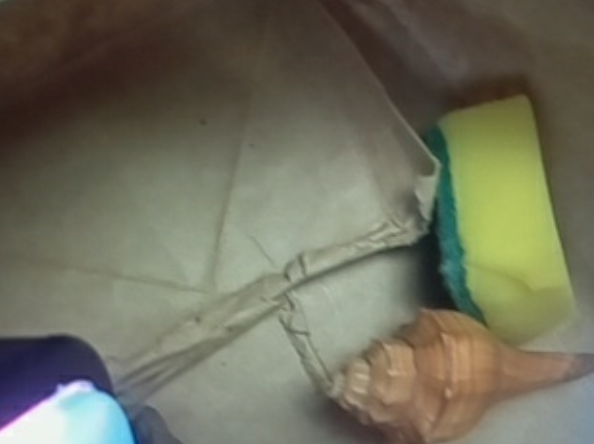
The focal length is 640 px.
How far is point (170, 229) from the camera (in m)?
0.17
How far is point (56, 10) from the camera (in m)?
0.17
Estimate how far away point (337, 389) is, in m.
0.14
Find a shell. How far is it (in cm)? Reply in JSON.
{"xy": [456, 375], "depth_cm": 14.0}
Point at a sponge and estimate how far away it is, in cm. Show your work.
Pixel: (506, 212)
Edges: (468, 108), (520, 342)
Apparent span = √((520 - 468)² + (342 - 108)²) = 240 px
Actual span ≈ 6.4 cm
Depth = focal length · actual span / apparent span = 640 · 6.4 / 240 = 17.1 cm
